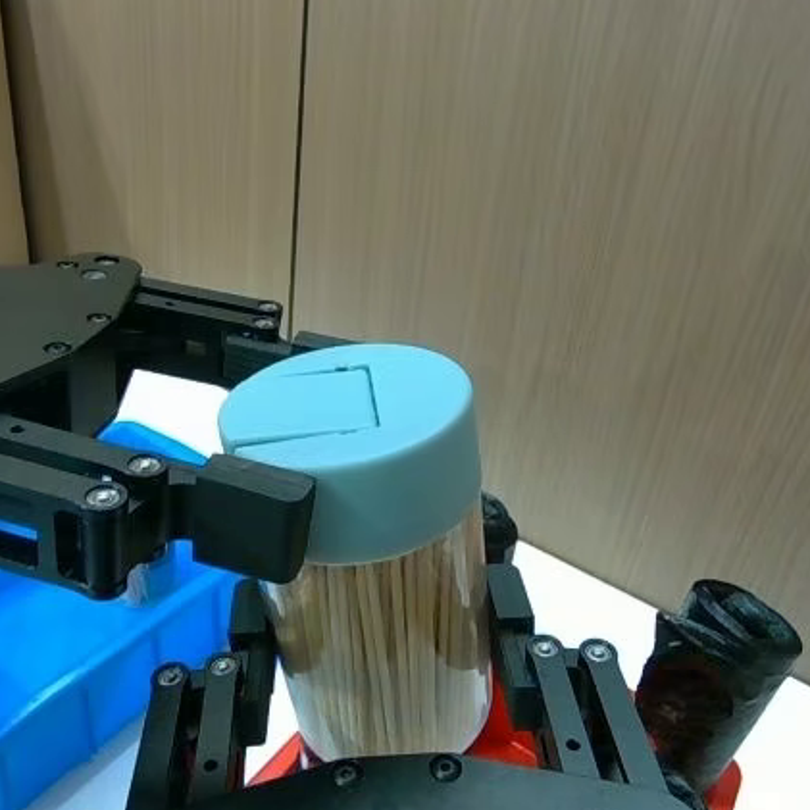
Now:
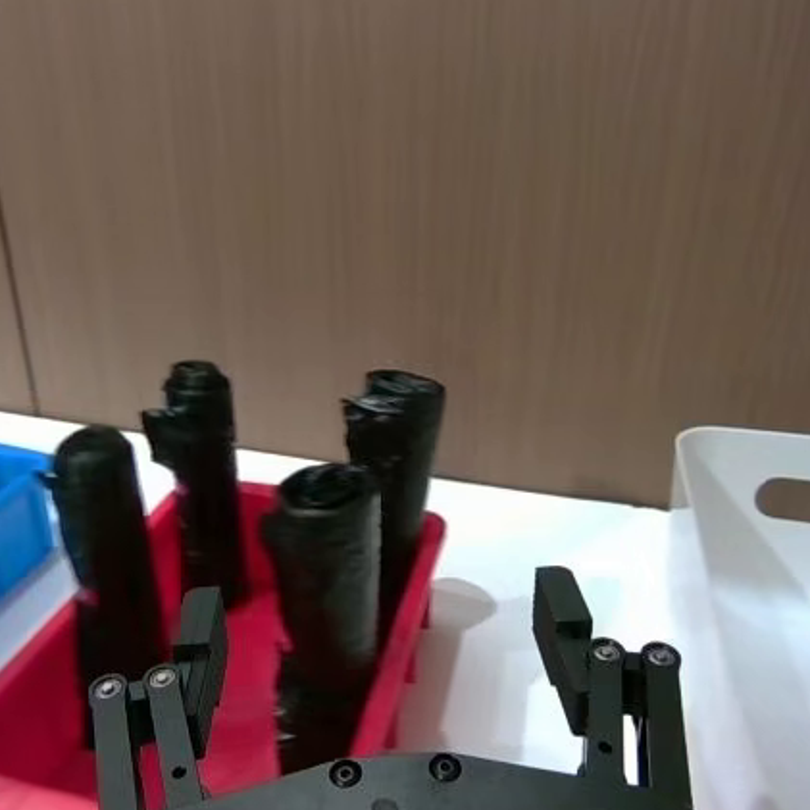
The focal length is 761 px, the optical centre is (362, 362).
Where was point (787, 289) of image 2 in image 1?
out of view
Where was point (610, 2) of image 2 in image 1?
out of view
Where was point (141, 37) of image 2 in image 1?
[490, 66]
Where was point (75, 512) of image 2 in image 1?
hidden
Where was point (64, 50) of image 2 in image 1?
[400, 65]
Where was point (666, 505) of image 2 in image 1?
out of view
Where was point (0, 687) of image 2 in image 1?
out of view
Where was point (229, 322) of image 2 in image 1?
[509, 394]
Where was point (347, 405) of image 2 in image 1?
[661, 624]
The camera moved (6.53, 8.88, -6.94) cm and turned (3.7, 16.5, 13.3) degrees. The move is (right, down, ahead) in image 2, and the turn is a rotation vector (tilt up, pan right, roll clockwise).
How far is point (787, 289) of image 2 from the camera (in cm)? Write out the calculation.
In image 1: out of view, so can't triangulate
Depth by eye ≈ 50.2 cm
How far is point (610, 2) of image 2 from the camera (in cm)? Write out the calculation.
In image 1: out of view, so can't triangulate
Depth by eye ≈ 47.4 cm
